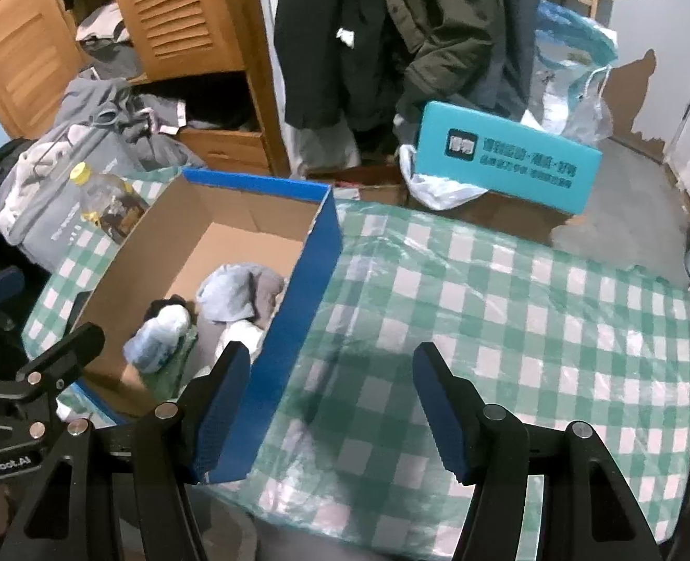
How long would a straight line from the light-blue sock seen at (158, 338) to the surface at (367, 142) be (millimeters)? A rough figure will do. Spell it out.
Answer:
seven hundred eighty-six millimetres
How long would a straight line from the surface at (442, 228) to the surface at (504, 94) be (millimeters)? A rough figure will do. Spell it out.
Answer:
two hundred ninety-three millimetres
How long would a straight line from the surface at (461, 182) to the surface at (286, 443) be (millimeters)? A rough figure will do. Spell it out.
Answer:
four hundred ninety millimetres
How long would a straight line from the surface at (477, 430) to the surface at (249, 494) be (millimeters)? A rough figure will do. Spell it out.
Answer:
two hundred ninety-four millimetres
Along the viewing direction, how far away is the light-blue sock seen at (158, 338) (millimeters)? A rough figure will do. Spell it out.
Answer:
three hundred seven millimetres
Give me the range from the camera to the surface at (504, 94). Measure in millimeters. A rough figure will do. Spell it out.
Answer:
four hundred thirty-nine millimetres
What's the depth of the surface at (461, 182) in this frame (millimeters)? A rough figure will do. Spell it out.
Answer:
five hundred twenty-nine millimetres
